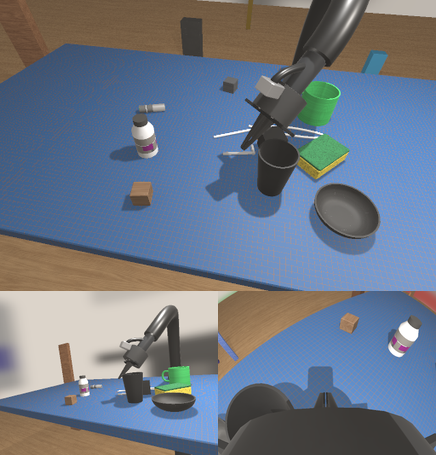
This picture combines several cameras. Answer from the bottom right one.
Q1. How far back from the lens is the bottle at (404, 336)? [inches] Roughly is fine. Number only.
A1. 8

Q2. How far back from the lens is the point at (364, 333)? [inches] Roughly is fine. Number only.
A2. 11

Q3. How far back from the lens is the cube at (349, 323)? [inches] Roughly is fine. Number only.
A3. 10

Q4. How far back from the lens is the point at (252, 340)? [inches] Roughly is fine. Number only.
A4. 50

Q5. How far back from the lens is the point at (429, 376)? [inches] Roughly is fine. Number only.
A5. 9

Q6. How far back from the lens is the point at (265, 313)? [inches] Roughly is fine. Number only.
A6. 62

